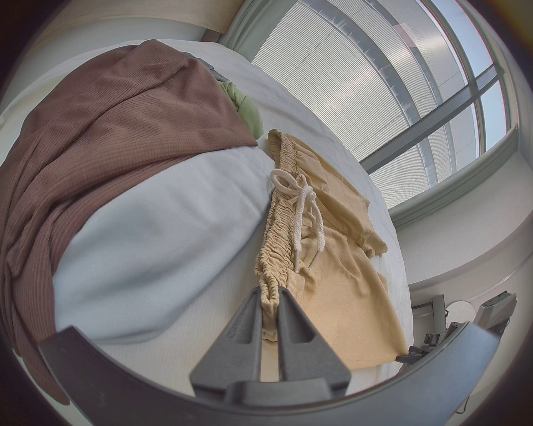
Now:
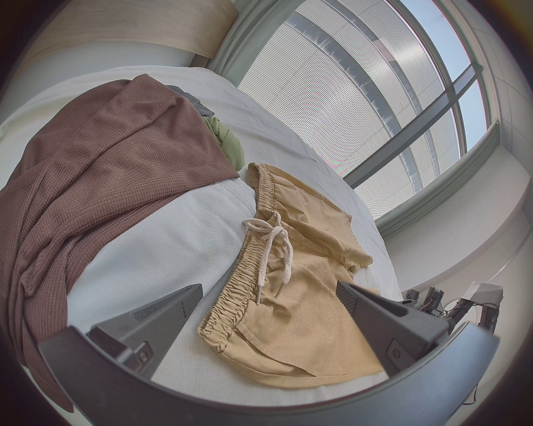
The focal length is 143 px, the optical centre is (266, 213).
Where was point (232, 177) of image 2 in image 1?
[250, 144]
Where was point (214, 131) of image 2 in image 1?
[230, 96]
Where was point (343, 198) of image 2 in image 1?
[360, 182]
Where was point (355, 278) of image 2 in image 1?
[371, 264]
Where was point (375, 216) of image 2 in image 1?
[387, 205]
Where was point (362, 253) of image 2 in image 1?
[379, 239]
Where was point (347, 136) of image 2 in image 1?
[365, 119]
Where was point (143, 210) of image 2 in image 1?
[145, 170]
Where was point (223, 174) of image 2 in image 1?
[240, 139]
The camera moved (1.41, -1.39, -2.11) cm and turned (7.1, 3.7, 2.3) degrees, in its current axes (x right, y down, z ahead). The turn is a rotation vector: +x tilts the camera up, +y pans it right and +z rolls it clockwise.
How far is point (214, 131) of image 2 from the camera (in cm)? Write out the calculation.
In image 1: (230, 96)
Lens distortion: too large to triangulate
Depth by eye ~ 21.1 cm
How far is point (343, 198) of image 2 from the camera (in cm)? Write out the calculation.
In image 1: (360, 182)
Lens distortion: too large to triangulate
Depth by eye ~ 74.6 cm
